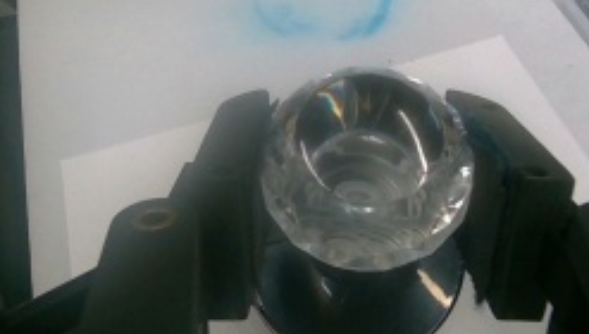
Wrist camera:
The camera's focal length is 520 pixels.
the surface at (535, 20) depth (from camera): 6.7 inches
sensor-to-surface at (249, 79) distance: 6.5 inches
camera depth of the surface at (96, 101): 6.5 inches
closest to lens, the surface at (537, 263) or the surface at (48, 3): the surface at (537, 263)
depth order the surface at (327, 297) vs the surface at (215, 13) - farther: the surface at (215, 13)
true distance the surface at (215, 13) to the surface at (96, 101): 2.0 inches
